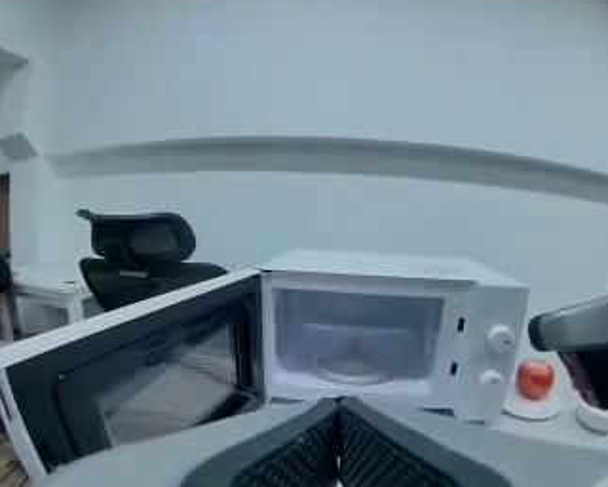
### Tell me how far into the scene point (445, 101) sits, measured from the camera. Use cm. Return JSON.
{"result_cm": 125.8}

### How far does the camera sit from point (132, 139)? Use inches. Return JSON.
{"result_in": 61.0}

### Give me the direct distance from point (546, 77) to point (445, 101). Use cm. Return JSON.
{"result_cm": 67.2}

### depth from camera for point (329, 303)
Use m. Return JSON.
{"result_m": 0.727}

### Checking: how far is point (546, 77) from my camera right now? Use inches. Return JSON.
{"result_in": 45.1}

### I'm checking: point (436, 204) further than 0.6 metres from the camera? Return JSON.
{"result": true}

